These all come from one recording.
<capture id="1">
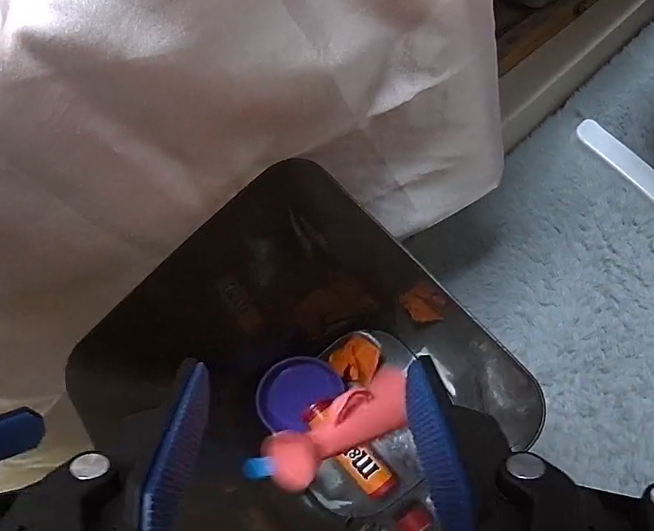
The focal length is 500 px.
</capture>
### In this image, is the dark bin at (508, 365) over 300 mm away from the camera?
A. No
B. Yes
A. No

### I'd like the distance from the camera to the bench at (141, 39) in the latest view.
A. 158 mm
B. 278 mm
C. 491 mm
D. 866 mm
A. 158 mm

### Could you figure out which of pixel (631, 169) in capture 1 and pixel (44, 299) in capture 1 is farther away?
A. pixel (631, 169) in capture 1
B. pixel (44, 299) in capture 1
A. pixel (631, 169) in capture 1

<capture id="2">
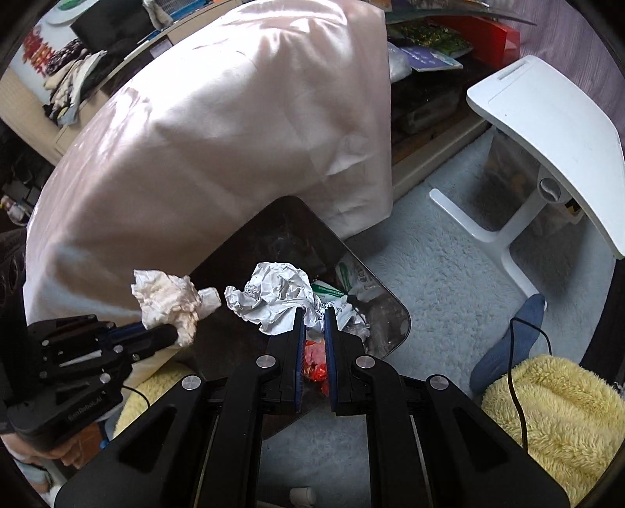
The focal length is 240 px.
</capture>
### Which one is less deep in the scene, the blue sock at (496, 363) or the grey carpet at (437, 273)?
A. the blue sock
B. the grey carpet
A. the blue sock

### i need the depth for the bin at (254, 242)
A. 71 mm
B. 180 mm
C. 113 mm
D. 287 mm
D. 287 mm

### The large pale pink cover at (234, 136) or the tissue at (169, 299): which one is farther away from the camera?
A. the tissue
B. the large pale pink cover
B. the large pale pink cover

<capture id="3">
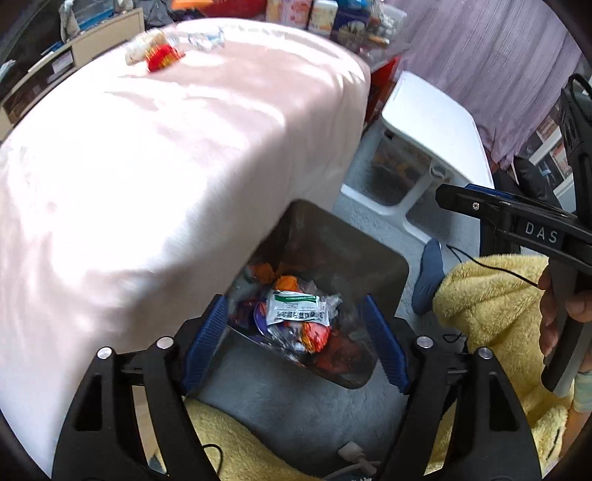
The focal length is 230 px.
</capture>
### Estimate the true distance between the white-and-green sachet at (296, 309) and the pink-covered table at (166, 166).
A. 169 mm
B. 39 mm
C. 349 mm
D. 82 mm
C. 349 mm

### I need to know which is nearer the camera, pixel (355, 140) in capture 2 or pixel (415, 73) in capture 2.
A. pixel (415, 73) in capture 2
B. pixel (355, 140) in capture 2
B. pixel (355, 140) in capture 2

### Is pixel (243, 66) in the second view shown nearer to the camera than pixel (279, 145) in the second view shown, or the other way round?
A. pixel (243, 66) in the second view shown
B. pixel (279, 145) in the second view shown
A. pixel (243, 66) in the second view shown

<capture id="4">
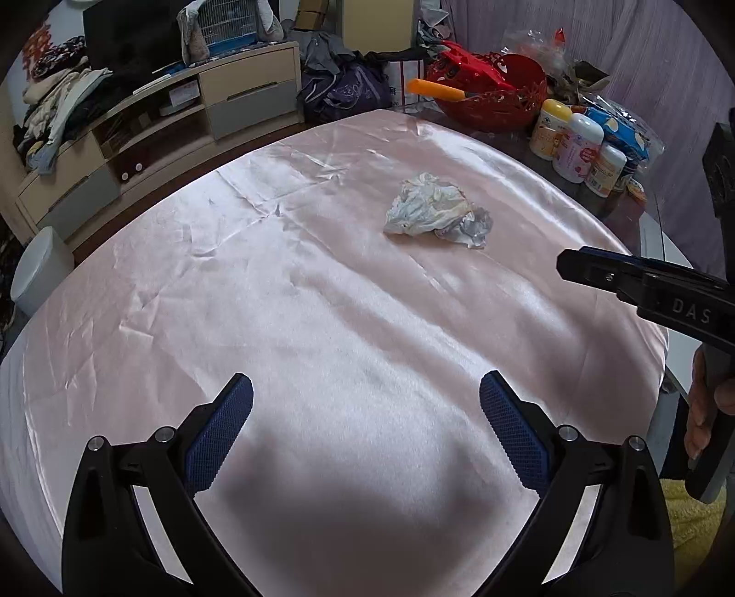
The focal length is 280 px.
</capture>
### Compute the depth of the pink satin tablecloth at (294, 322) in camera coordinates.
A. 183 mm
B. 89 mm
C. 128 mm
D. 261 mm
A. 183 mm

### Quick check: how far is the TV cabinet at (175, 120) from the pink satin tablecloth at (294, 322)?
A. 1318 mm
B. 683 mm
A. 1318 mm

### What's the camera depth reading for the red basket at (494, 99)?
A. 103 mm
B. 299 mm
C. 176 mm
B. 299 mm

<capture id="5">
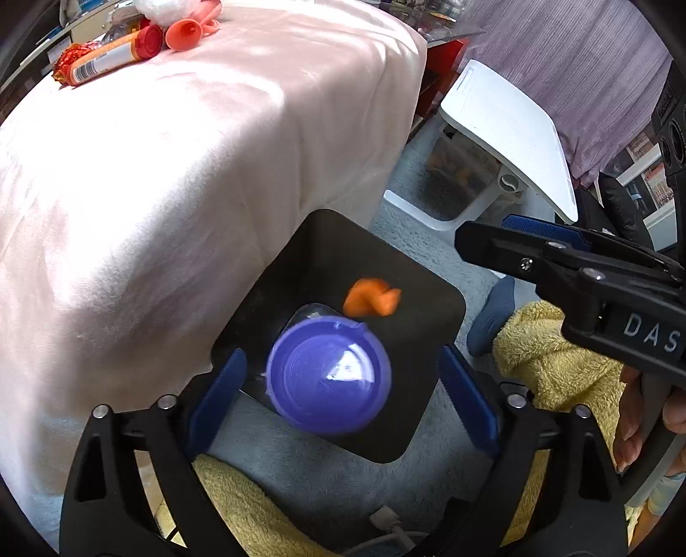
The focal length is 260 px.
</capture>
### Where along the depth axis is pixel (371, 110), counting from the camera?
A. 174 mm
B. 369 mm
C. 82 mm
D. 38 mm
A. 174 mm

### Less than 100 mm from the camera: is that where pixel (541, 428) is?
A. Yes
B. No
A. Yes

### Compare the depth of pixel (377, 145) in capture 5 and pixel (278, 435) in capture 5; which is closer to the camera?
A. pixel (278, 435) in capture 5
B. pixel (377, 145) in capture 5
B. pixel (377, 145) in capture 5

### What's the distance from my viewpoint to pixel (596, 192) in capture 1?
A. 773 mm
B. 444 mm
B. 444 mm

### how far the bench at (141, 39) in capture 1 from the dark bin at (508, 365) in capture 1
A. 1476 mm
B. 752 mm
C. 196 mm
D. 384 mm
C. 196 mm

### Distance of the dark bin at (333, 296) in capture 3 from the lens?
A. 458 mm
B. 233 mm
A. 458 mm

